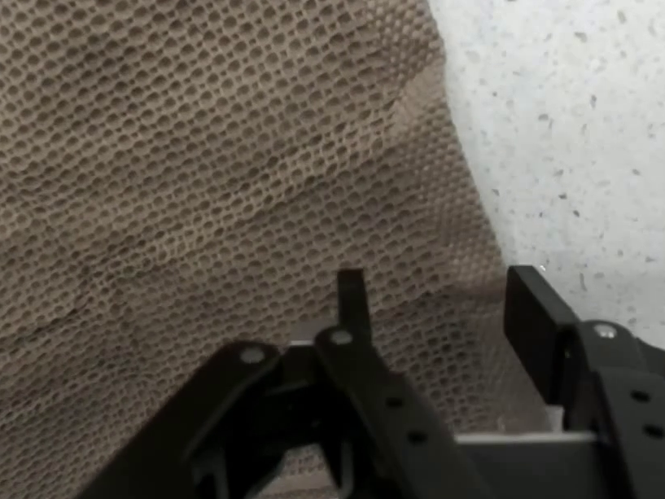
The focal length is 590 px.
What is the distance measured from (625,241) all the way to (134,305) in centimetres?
17.1

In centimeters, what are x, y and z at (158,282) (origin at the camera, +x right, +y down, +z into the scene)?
(-6.4, 1.2, 21.7)

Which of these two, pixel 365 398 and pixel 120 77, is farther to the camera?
pixel 120 77

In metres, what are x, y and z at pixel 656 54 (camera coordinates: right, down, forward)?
(0.091, -0.055, 0.166)

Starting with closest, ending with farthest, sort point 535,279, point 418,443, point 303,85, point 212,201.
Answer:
1. point 418,443
2. point 535,279
3. point 303,85
4. point 212,201

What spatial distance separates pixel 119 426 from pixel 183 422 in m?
0.160

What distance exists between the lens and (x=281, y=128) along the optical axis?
18.9 centimetres

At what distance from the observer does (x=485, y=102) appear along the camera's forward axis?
181 mm

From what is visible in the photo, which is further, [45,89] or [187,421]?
[45,89]

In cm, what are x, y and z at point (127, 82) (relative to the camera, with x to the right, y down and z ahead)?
(-6.6, -5.4, 18.9)

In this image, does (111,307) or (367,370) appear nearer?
(367,370)

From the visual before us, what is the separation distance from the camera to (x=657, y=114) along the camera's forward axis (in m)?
0.171

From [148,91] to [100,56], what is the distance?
0.057 ft

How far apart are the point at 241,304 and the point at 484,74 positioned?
112mm

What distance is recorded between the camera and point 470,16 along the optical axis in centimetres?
17.3

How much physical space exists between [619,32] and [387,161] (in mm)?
74

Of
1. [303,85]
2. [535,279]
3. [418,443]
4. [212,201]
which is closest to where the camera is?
[418,443]

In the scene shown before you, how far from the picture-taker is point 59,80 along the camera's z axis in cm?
18.8

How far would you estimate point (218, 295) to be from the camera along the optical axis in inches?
8.32

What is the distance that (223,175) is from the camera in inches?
7.88

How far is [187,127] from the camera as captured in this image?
0.193 m

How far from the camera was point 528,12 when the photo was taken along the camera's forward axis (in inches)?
6.68

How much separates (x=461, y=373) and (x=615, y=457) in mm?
123
